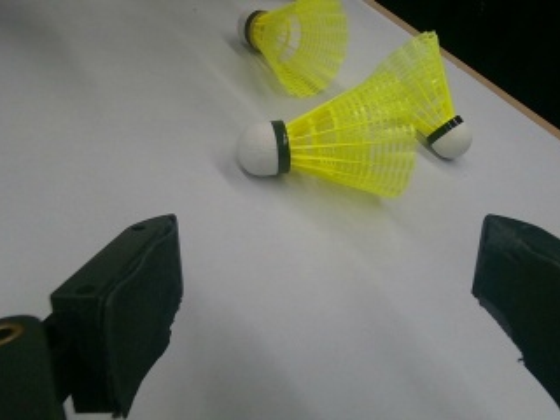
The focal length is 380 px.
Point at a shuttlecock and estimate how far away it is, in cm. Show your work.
Position in the image: (282, 34)
Opposite edges: (265, 57), (346, 37)
Apparent span = √((346 - 265)² + (57 - 37)²) = 83 px
Actual span ≈ 5.8 cm
Distance from the camera = focal length × actual span / apparent span = 380 × 5.8 / 83 = 26.6 cm
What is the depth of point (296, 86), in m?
0.267
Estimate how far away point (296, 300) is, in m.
0.155
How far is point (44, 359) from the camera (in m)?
0.051
